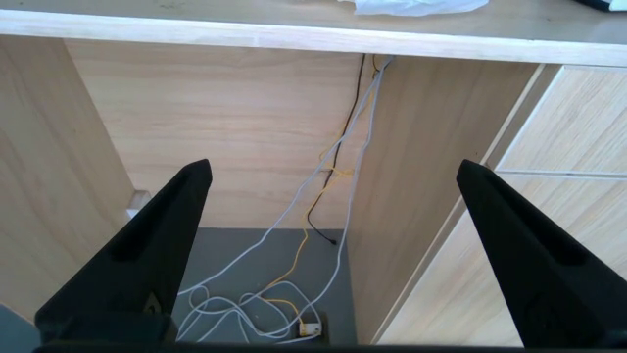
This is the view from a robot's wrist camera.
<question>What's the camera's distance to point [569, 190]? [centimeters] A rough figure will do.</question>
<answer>Looks like 45 centimeters.</answer>
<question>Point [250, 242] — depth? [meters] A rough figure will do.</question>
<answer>I'd say 1.16 meters.</answer>
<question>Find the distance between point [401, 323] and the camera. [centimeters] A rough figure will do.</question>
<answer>68 centimeters.</answer>
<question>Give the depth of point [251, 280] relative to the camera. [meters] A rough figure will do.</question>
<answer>I'd say 1.09 meters.</answer>
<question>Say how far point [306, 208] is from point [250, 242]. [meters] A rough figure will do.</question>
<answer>My estimate is 0.24 meters.</answer>
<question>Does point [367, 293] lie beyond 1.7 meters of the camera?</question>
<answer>no</answer>
